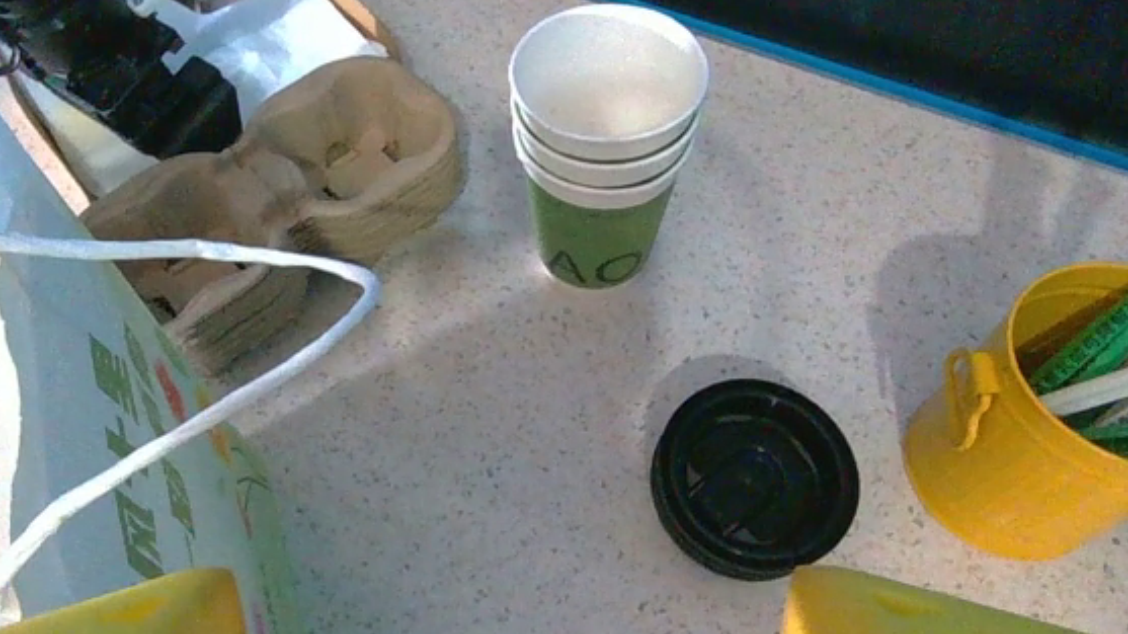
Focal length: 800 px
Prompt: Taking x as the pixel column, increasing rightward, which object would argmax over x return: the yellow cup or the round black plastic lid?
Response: the yellow cup

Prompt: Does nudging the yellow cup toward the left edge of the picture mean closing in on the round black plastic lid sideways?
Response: yes

